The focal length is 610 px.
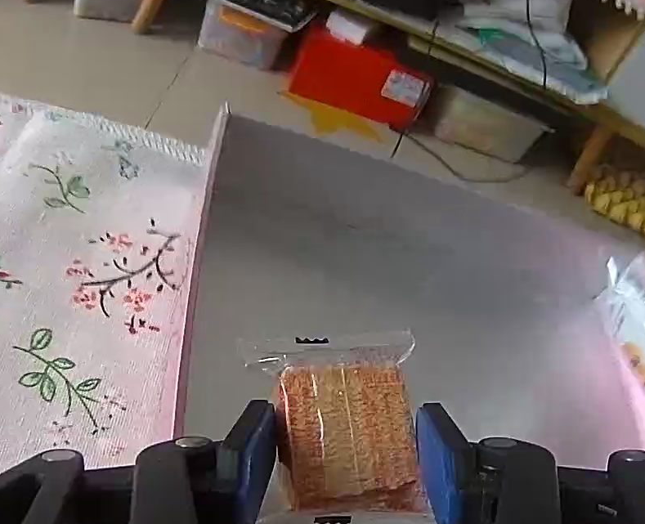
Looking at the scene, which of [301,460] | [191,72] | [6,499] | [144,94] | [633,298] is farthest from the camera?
[191,72]

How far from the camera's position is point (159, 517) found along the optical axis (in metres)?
0.077

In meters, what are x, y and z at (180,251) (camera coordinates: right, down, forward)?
(-0.057, -0.004, 0.241)

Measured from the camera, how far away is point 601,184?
3.744ft

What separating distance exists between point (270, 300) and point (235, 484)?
14.1cm

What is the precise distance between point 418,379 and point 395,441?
0.351 ft

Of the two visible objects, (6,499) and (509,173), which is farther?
(509,173)

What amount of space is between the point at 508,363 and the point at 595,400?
0.054 meters

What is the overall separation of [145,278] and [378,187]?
0.103 meters

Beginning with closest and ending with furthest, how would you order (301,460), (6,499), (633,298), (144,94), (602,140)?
(6,499), (301,460), (633,298), (144,94), (602,140)

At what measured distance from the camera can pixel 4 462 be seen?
0.519 ft

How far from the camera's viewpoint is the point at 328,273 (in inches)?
10.30

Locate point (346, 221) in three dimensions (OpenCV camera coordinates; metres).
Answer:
(0.010, -0.018, 0.268)

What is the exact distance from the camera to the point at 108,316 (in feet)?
0.683

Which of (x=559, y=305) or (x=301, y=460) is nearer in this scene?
(x=301, y=460)

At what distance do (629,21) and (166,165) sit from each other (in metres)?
0.914

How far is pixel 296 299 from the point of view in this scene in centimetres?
24.5

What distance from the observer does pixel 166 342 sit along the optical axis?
0.211 m

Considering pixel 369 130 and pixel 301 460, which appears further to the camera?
pixel 369 130

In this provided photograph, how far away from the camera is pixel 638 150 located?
1260mm

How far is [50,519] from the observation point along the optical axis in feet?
0.239

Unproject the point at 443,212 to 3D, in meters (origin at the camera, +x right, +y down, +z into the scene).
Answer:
(0.054, -0.022, 0.269)

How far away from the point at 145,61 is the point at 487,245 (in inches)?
31.53
